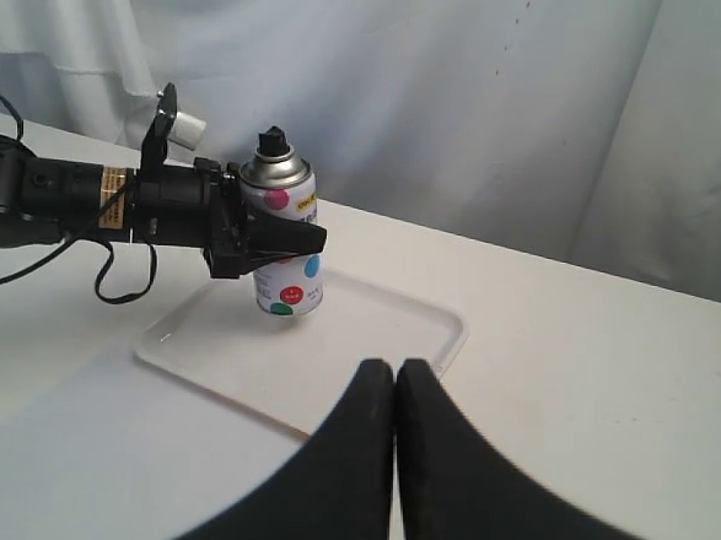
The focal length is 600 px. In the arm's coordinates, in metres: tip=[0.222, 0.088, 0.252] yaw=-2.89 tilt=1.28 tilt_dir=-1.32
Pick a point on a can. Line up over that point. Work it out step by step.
Can: pixel (289, 287)
Spot straight below the gripper: below the image
Gap right in the image: about -0.074 m
Gap up in the image: about 0.316 m
Image right, in the arm's axes = (cos(yaw), sin(yaw)) = (cos(-2.89), sin(-2.89)) = (-0.969, -0.249)
Image up, in the arm's axes = (-sin(yaw), cos(yaw)) = (0.249, -0.969)
Move = gap right * image right + gap up * image up = -0.074 * (-0.969, -0.249) + 0.316 * (0.249, -0.969) = (0.150, -0.288) m
New position = tip + move = (0.222, 0.088) + (0.150, -0.288) = (0.372, -0.200) m
Length of the move = sqrt(0.150^2 + (-0.288)^2) = 0.325 m
Lined up before the move (within 0.02 m)? 0.325 >= 0.02, so no
